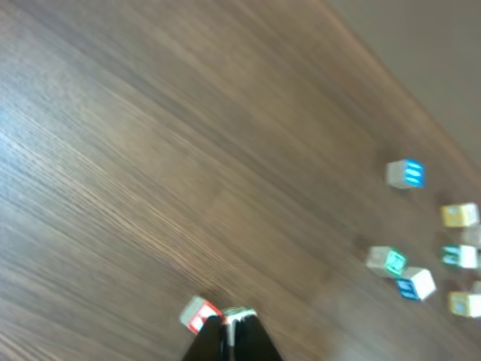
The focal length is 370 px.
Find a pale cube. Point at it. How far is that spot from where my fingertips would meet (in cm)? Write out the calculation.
Where the fingertips would meet: pixel (233, 333), depth ~ 9.5 cm
Pale cube: pixel (417, 285), depth ~ 45.1 cm
Ahead = object depth - fingertip depth = 45.1 - 9.5 = 35.6 cm
Right of the fingertips ~ 22.5 cm
Down from the fingertips ~ 6.8 cm
Distance = sqrt(ahead**2 + right**2 + down**2) = sqrt(35.6**2 + 22.5**2 + 6.8**2) = 42.7 cm
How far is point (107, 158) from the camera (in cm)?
34.5
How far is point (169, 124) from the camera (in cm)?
37.1
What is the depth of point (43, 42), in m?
0.330
